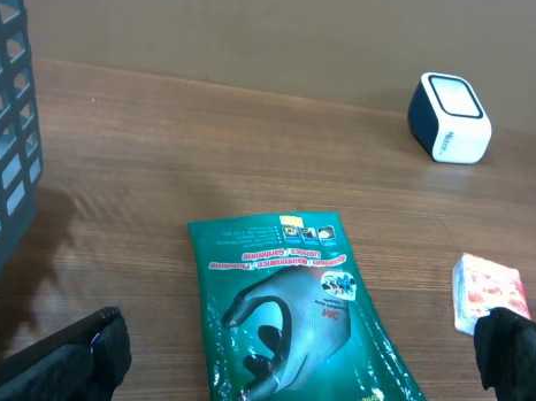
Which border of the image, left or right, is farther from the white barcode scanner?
Left.
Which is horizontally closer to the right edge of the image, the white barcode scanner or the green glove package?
The white barcode scanner.
